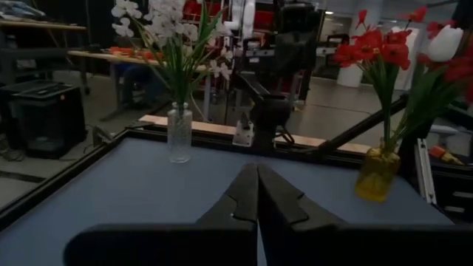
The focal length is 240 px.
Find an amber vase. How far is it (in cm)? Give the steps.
Pixel: (381, 162)
Opposite edges: (368, 200), (385, 151)
Apparent size = sqrt((385 - 368)**2 + (200 - 151)**2) = 52 px
Physical size ~ 10.9 cm
Depth = focal length * physical size / apparent size = 240 * 10.9 / 52 = 50.3 cm
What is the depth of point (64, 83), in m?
2.270
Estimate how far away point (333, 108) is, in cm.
457.0
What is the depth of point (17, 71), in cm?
288.1
